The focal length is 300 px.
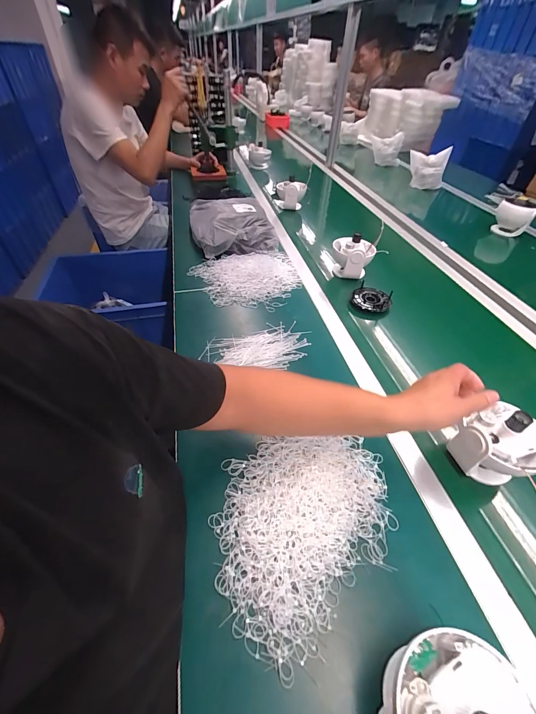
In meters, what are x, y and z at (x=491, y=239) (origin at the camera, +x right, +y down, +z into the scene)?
(0.856, -0.450, 1.156)

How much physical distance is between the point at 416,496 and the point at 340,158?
7.529 feet

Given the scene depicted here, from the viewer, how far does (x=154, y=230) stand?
1330 millimetres

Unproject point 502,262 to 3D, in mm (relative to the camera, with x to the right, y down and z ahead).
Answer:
(927, -373, 1192)

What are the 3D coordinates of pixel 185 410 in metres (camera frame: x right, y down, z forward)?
(-0.088, 0.058, 0.323)

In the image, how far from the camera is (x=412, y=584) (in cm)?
36.3

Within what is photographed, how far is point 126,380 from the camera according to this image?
255mm

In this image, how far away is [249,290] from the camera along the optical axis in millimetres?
774

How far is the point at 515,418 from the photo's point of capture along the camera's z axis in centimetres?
41.4

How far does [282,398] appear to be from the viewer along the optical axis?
381mm

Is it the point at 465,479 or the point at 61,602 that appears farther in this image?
the point at 465,479

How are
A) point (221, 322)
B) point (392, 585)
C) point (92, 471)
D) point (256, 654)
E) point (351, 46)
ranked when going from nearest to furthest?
point (92, 471)
point (256, 654)
point (392, 585)
point (221, 322)
point (351, 46)

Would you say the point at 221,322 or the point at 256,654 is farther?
the point at 221,322

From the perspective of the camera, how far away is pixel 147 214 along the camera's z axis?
1303 mm

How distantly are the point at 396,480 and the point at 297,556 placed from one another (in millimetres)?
187

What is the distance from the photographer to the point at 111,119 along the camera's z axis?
38.80 inches

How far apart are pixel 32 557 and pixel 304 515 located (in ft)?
0.968

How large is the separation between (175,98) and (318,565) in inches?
56.88

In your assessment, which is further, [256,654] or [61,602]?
[256,654]

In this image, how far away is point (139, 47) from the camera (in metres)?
0.942

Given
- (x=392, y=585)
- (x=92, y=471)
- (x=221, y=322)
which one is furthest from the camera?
(x=221, y=322)

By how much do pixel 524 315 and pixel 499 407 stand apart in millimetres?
450

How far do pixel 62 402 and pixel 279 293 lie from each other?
0.627 m
